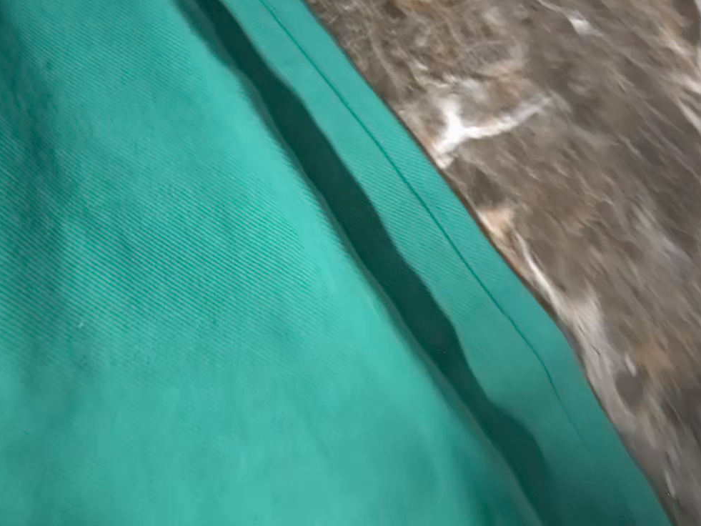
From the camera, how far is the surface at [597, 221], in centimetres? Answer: 18.7cm
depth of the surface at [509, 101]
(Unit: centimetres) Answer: 19.8cm
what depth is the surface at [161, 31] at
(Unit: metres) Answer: 0.192m
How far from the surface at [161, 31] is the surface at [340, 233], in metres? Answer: 0.091m
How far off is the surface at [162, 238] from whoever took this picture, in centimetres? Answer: 16.8cm
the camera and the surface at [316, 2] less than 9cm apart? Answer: no
